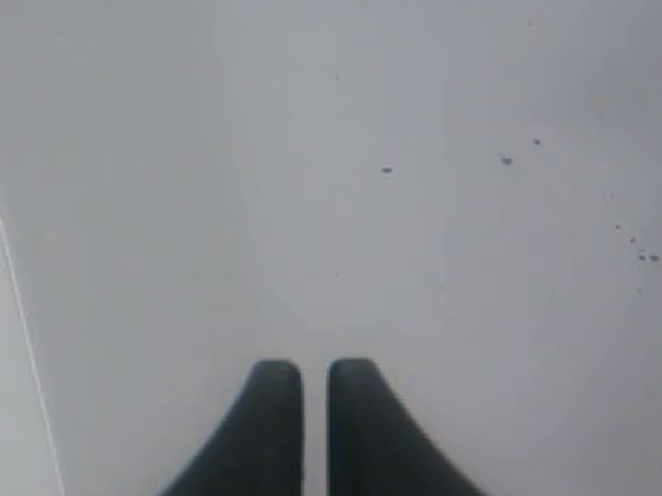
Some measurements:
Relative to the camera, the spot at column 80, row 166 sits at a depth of 70.8 cm.
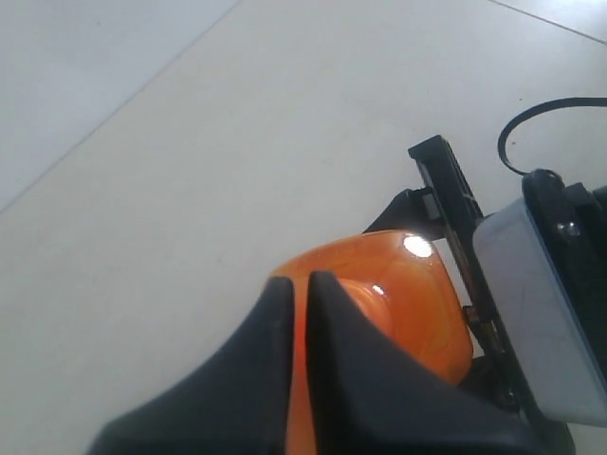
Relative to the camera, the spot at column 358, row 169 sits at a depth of 44.0 cm.
